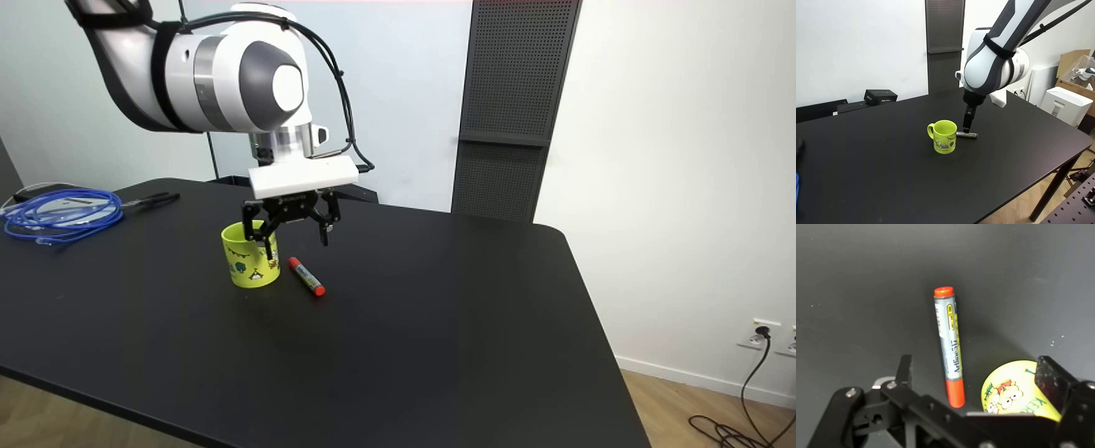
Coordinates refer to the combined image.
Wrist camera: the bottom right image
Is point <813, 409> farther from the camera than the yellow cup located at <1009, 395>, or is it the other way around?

Of point <813, 409> and the yellow cup located at <1009, 395>, the more remote from the camera is point <813, 409>.

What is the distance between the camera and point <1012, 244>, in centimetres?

Point <1012, 244> is at a depth of 20.4 centimetres.

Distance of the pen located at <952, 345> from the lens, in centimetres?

Along the camera's viewing axis, the pen located at <952, 345> is 21.9 centimetres out.

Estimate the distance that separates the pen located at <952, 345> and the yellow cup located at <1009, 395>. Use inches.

In the real scene, the pen located at <952, 345> and the yellow cup located at <1009, 395> are separated by 2.7 inches, point to point.

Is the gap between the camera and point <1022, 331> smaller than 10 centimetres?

No.

